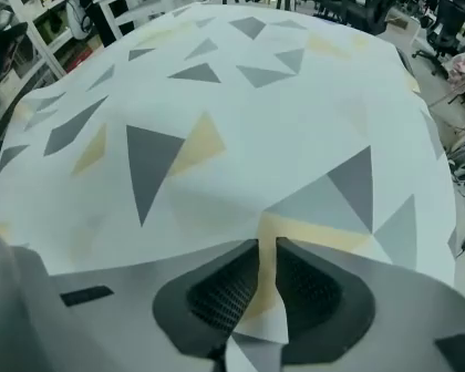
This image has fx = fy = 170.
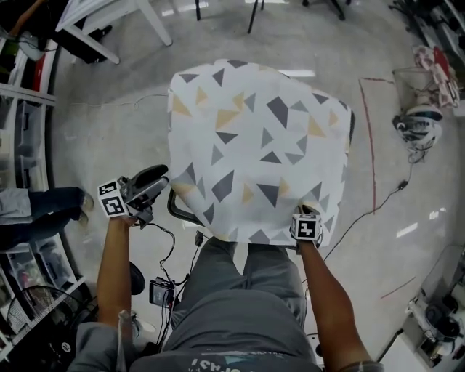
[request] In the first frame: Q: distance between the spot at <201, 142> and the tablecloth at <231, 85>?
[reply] 66 millimeters
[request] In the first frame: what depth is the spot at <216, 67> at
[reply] 158 millimeters
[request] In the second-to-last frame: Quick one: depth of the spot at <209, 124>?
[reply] 139 millimeters
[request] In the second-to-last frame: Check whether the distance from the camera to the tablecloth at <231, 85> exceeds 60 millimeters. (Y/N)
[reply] Y
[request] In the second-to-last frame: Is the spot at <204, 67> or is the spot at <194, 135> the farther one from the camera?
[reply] the spot at <204, 67>
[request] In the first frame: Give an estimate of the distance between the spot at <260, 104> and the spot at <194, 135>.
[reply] 65 millimeters
